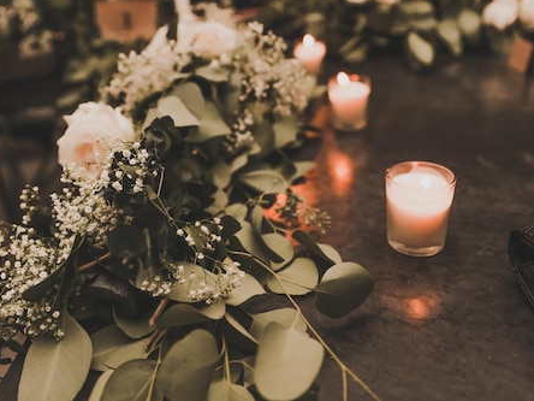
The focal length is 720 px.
Measured across, the glass votive candle holder @ (419, 206) comes to 0.045 metres.
Tip to tip, the glass votive candle holder @ (419, 206) measures about 0.067 metres.
